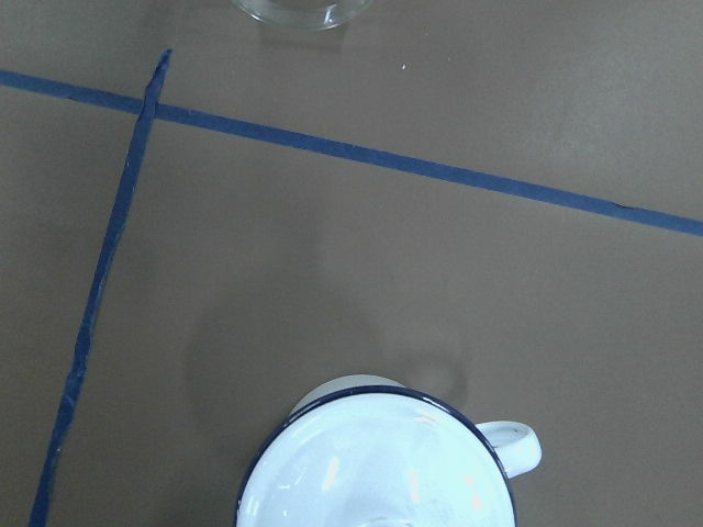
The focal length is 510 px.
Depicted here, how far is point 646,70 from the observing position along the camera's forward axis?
1.070 ft

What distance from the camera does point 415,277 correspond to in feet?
1.008

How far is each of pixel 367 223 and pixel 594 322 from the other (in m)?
0.150

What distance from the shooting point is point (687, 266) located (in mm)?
315

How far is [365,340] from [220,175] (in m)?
0.132

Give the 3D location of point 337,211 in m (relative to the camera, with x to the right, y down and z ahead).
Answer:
(-0.009, -0.033, 0.309)

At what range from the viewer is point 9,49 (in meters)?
0.312

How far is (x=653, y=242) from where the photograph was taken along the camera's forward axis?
0.315 m

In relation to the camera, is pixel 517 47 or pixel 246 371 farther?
pixel 517 47

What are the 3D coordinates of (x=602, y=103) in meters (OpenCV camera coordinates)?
(0.158, -0.103, 0.323)

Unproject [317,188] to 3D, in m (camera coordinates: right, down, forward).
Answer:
(-0.021, -0.047, 0.310)

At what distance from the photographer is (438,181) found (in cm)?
31.3

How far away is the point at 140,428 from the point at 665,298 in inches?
12.69

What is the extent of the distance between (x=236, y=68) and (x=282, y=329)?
0.536ft

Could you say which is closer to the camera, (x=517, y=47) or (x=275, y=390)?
(x=275, y=390)

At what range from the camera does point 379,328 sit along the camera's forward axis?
30.3 cm

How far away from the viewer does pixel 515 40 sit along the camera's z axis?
0.325 m

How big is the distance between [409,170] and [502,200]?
0.198ft

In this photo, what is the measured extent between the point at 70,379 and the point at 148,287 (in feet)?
0.224

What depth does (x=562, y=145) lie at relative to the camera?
1.046 ft
